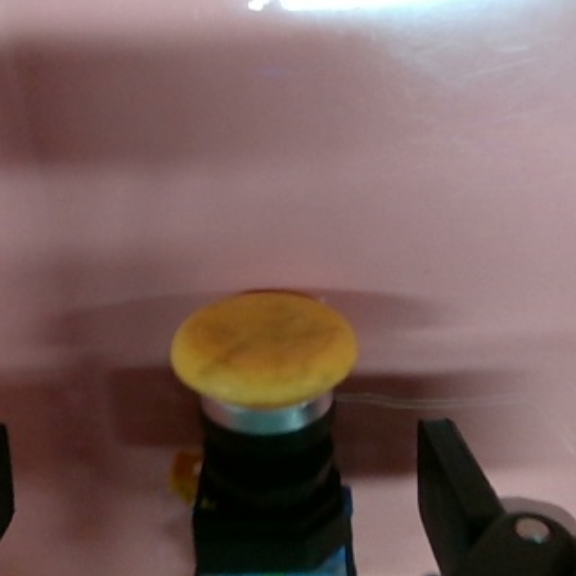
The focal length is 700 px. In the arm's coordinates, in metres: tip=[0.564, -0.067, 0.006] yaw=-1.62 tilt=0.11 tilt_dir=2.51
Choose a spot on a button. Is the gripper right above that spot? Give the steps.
Button: pixel (263, 459)
Spot straight below the gripper: (217, 454)
Error right in the picture ≈ 0.012 m
Error up in the picture ≈ 0.009 m
Picture right, in the arm's axes = (cos(yaw), sin(yaw)) = (cos(-1.62), sin(-1.62)) = (-0.049, -0.999)
Picture up, in the arm's axes = (-sin(yaw), cos(yaw)) = (0.999, -0.049)
Move = error right × picture right + error up × picture up = 0.012 × (-0.049, -0.999) + 0.009 × (0.999, -0.049) = (0.008, -0.012) m
Goal = tip + move = (0.564, -0.067) + (0.008, -0.012) = (0.572, -0.079) m
Distance to move = √(0.008² + (-0.012)²) = 0.014 m
Lined up (within 0.02 m)? 0.014 < 0.02, so yes
